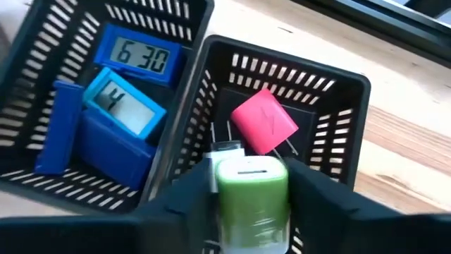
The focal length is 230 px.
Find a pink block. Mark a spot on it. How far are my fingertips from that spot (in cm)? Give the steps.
Where the fingertips would meet: pixel (252, 165), depth ≈ 10.9 cm
Pink block: pixel (263, 122), depth ≈ 16.0 cm
Ahead = object depth - fingertip depth = 16.0 - 10.9 = 5.1 cm
Right of the fingertips ≈ 1.3 cm
Down from the fingertips ≈ -2.1 cm
Straight-line distance = √(ahead² + right² + down²) = √(5.1² + 1.3² + (-2.1)²) = 5.7 cm
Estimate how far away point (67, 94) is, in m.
0.149
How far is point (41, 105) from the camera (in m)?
0.161
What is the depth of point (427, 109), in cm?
20.6
